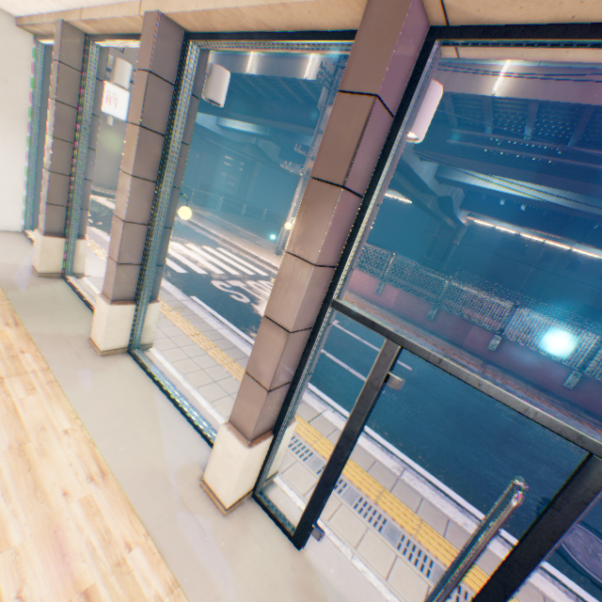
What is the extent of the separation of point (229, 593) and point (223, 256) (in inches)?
463

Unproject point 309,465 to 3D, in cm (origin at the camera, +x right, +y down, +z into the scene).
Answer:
(11, 207, 379)

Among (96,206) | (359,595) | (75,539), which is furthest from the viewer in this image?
(96,206)

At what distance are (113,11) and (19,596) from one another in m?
5.89

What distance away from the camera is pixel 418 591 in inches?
112

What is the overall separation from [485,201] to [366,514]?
110ft

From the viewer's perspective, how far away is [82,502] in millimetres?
2594

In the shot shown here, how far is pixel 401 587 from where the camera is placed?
2.82 meters

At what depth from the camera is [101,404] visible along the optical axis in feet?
11.7

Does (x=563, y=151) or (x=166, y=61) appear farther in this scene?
(x=563, y=151)

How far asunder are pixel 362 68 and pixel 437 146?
1764 cm

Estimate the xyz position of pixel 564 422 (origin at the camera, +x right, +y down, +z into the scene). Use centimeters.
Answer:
(146, 68, 167)

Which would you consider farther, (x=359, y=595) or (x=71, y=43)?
(x=71, y=43)

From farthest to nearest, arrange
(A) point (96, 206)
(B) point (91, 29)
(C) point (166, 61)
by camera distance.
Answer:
(A) point (96, 206) → (B) point (91, 29) → (C) point (166, 61)

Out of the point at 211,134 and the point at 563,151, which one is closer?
the point at 563,151

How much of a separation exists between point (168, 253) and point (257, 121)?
19.4 meters

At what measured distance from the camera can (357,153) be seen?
6.54ft

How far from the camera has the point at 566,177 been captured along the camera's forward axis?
13.5m

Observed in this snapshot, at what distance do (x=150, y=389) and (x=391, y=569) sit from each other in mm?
3442

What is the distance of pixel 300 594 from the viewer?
8.24 feet

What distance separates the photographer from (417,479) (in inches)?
177

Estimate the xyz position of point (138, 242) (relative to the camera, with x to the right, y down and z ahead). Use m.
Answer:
(-2.19, -0.79, 4.06)

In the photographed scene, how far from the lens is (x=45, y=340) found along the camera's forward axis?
4.27 metres
